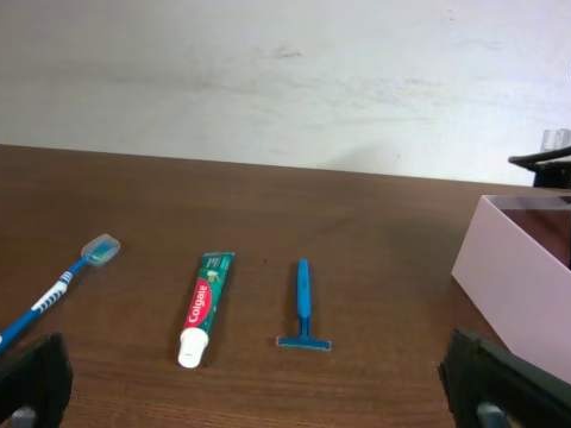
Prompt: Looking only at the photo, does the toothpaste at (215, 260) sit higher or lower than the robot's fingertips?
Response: The toothpaste at (215, 260) is higher in the photo.

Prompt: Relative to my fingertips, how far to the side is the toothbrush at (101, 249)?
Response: 16.2 centimeters left, approximately.

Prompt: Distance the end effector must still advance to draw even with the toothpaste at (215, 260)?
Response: Something like 25.6 centimeters.

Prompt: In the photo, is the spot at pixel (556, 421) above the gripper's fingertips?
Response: No.

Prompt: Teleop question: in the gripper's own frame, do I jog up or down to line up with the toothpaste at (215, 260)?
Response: It's down.

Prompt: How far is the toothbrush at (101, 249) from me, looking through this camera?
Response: Roughly 39.6 centimeters from the viewpoint.

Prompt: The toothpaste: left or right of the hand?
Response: Should be left.

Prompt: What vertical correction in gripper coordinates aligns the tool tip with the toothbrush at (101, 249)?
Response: Move 13.4 centimeters down.

